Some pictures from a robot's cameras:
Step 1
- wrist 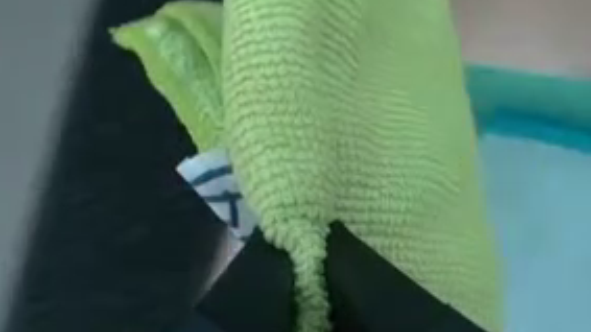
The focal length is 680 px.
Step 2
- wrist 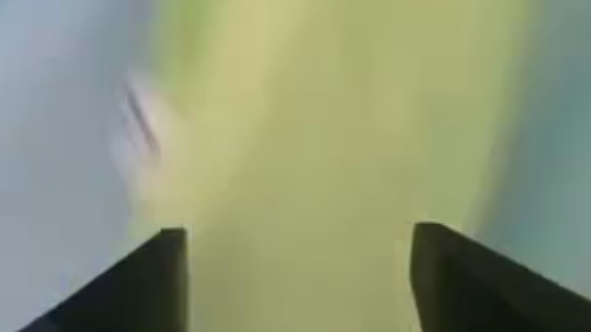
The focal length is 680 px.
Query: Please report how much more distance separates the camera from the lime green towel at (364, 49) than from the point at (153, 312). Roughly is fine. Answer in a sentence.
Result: Behind the point at (153, 312), at a greater camera distance, sits the lime green towel at (364, 49), by 0.10 metres.
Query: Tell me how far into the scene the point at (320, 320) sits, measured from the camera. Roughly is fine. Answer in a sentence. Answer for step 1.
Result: The distance between the lens and the point at (320, 320) is 0.09 metres.
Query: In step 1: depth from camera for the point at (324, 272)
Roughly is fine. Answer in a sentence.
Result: Relative to the camera, the point at (324, 272) sits at a depth of 0.09 metres.
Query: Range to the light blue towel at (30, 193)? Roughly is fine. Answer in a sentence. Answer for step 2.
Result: In camera coordinates, the light blue towel at (30, 193) has a depth of 0.18 metres.
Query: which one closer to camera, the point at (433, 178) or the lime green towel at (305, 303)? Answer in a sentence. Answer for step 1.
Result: Between the lime green towel at (305, 303) and the point at (433, 178), the nearer to the camera turns out to be the lime green towel at (305, 303).
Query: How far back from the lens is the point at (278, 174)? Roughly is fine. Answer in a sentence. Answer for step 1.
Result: In camera coordinates, the point at (278, 174) has a depth of 0.10 metres.
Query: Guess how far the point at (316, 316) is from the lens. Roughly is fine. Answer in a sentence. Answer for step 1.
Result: The distance between the lens and the point at (316, 316) is 0.09 metres.
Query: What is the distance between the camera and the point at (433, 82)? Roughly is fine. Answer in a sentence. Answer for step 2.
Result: The distance between the lens and the point at (433, 82) is 0.18 metres.
